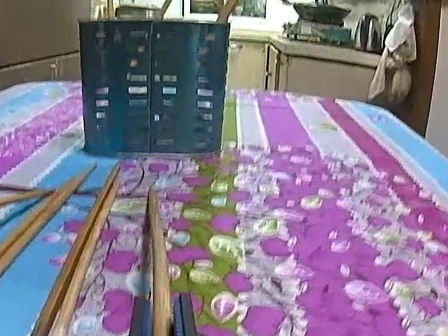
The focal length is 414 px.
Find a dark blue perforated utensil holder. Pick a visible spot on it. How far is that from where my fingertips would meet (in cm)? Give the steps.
Where the fingertips would meet: at (166, 324), depth ≈ 12.9 cm
Dark blue perforated utensil holder: at (152, 87), depth ≈ 38.8 cm
Forward = object depth − fingertip depth = 38.8 − 12.9 = 25.9 cm
Right of the fingertips ≈ -1.1 cm
Down from the fingertips ≈ -15.6 cm
Straight-line distance = √(forward² + right² + down²) = √(25.9² + (-1.1)² + (-15.6)²) = 30.3 cm
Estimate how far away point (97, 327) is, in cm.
20.2
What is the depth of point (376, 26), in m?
1.74
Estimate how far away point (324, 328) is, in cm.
19.9
